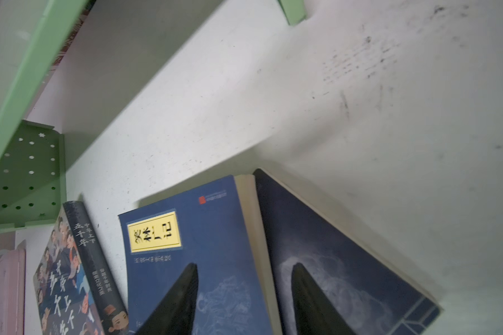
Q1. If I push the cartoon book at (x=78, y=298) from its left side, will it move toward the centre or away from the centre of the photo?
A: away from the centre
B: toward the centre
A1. B

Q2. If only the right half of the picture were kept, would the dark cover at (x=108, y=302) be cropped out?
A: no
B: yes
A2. B

